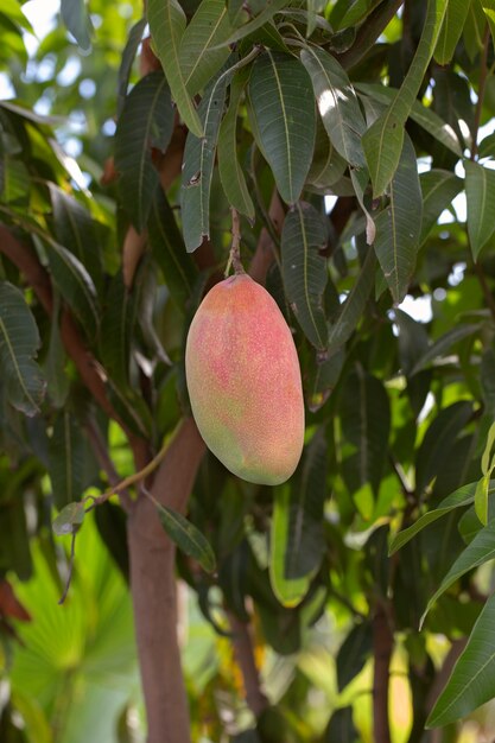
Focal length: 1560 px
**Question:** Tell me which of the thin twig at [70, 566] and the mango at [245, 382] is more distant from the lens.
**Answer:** The thin twig

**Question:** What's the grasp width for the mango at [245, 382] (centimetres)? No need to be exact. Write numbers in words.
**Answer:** Seven centimetres

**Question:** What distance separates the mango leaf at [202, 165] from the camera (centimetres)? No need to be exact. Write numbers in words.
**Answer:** One hundred five centimetres

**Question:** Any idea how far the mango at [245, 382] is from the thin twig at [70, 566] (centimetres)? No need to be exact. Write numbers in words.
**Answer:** Twenty-nine centimetres

